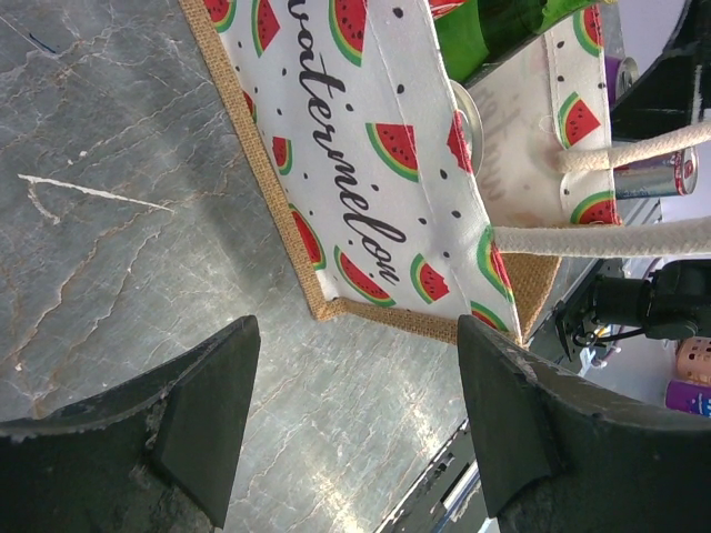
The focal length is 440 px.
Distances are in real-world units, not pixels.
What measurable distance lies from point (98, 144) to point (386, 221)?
0.148 meters

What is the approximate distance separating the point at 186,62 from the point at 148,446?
8.97 inches

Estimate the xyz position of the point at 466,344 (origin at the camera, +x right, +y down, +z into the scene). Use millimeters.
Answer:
(32, 24, 132)

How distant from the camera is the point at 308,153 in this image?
0.225 m

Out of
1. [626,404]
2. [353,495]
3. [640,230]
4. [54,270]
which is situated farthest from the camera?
[353,495]

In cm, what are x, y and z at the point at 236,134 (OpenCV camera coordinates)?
(-7.5, -7.8, 25.8)

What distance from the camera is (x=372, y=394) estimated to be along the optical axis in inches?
13.36

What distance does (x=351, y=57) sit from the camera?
0.560ft

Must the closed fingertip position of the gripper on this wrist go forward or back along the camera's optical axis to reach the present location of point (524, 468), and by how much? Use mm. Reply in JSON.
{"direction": "back", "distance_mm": 64}

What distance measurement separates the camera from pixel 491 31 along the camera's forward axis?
8.17 inches

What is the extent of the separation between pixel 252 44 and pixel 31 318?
6.74 inches

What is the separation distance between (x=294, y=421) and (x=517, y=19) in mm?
268

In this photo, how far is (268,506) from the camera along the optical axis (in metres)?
0.283

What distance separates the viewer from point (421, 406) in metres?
0.377

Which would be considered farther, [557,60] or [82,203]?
[557,60]

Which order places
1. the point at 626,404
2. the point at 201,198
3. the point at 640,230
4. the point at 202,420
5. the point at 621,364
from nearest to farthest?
the point at 626,404 → the point at 202,420 → the point at 640,230 → the point at 201,198 → the point at 621,364

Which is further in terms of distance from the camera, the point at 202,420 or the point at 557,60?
the point at 557,60

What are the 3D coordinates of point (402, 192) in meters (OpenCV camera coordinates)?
(0.018, -0.032, 0.189)

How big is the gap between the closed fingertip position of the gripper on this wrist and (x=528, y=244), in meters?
0.072

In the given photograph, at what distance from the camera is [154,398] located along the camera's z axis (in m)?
0.080

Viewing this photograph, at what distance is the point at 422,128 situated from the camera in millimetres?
165

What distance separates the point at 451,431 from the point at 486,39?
331 millimetres

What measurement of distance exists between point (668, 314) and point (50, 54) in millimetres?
591

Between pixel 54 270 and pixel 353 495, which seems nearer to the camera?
pixel 54 270

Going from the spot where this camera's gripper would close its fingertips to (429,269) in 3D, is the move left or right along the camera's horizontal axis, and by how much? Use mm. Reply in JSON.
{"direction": "right", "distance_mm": 34}

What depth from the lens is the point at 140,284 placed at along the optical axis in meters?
0.228

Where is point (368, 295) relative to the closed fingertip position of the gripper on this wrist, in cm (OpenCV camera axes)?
(0.6, -0.1, 11.5)
